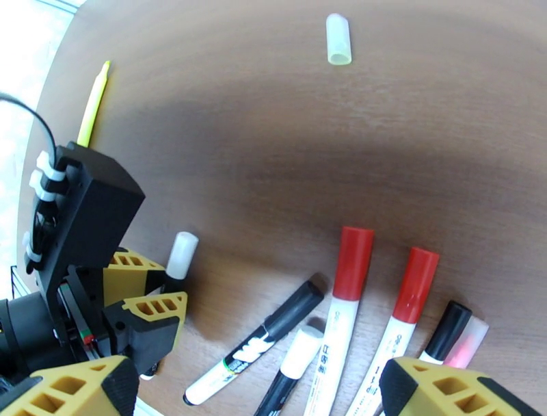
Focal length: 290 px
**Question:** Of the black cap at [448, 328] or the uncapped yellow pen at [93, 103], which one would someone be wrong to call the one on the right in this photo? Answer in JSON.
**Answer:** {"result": "the uncapped yellow pen"}

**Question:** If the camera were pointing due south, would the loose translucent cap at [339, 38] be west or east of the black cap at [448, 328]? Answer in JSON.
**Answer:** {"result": "east"}

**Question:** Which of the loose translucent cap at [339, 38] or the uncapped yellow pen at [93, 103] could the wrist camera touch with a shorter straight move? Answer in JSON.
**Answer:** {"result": "the loose translucent cap"}

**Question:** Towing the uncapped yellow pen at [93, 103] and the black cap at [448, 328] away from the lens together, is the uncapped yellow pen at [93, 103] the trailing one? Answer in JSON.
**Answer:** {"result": "no"}

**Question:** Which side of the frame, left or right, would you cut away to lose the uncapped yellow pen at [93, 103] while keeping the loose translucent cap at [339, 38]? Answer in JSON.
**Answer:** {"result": "left"}

